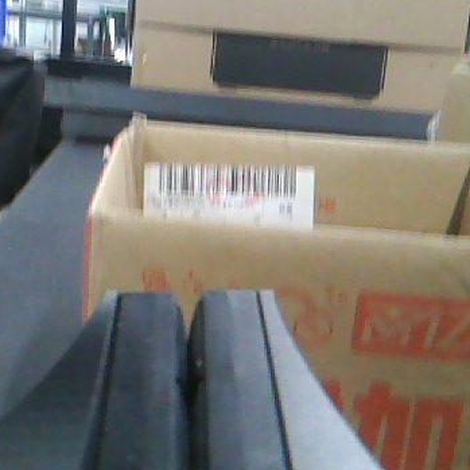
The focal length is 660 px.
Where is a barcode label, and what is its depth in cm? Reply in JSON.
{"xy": [228, 195], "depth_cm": 38.6}
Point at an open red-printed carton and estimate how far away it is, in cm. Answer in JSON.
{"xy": [461, 364], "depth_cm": 24.4}
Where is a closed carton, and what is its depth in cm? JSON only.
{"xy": [299, 14], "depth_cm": 95.6}
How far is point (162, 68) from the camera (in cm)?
97.0
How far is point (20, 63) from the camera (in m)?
1.06
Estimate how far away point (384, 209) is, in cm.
39.0
